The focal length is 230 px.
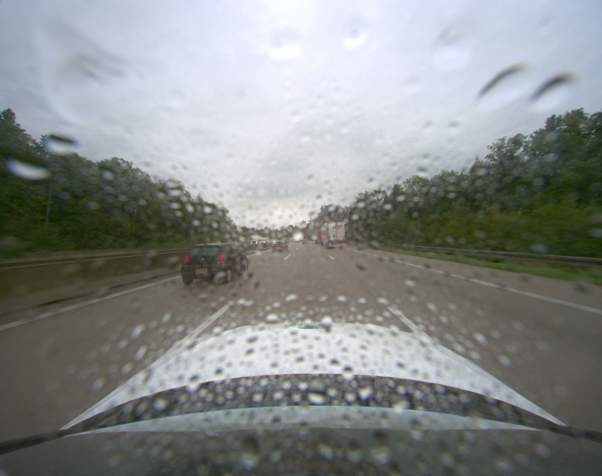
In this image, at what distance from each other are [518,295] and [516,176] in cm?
5371

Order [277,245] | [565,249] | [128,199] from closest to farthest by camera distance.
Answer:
[565,249] → [277,245] → [128,199]

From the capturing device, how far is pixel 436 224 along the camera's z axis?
2426 centimetres

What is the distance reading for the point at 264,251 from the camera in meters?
29.4

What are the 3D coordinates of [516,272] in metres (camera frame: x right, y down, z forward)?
(8.65, 1.44, 9.24)

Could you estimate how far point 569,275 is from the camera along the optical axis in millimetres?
7819

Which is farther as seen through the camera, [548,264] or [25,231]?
[25,231]

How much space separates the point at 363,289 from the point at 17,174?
2983 inches

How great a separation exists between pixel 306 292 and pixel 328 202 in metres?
25.9

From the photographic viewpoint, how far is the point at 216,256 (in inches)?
257

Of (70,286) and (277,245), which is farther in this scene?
(277,245)

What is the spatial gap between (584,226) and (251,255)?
22778mm

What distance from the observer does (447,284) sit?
7138 mm

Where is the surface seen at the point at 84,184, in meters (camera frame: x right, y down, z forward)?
(-63.98, -14.88, 65.17)

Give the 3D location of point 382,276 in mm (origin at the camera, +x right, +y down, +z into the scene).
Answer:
(3028, 1541, 8839)

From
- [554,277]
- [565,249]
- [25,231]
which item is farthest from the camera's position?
[25,231]

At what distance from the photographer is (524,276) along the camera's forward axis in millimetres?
8334

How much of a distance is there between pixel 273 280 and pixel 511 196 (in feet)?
188

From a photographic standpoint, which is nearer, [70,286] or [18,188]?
[70,286]

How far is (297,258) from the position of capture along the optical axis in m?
18.0

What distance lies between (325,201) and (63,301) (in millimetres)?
27888

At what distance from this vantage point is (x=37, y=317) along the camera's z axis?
4685 mm

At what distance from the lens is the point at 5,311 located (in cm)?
485
